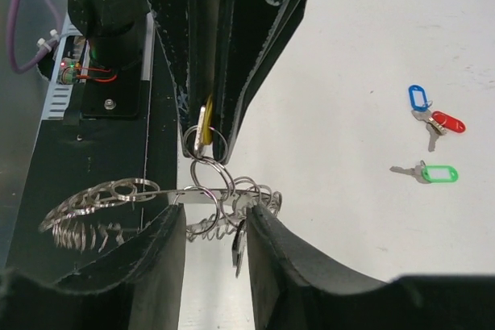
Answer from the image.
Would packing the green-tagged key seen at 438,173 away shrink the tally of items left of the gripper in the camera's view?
No.

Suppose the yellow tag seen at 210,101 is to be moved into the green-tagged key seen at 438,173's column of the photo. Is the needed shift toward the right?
Yes.

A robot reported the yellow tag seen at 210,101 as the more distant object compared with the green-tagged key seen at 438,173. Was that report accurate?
No.

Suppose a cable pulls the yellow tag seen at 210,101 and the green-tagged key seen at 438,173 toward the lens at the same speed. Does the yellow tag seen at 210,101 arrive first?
Yes.

